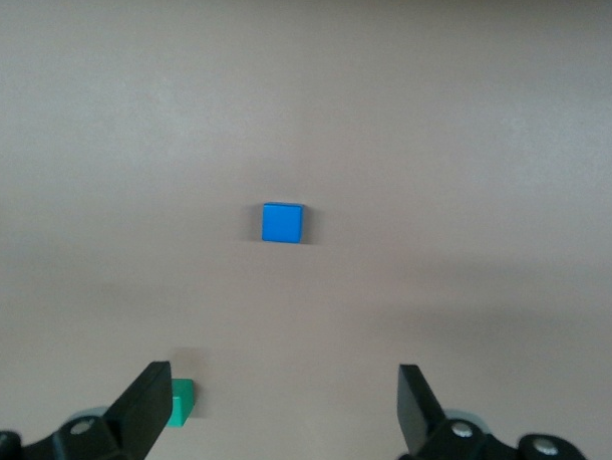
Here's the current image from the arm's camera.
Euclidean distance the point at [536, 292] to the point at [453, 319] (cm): 13
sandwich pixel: no sandwich in view
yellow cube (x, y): not in this picture
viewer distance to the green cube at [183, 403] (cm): 57
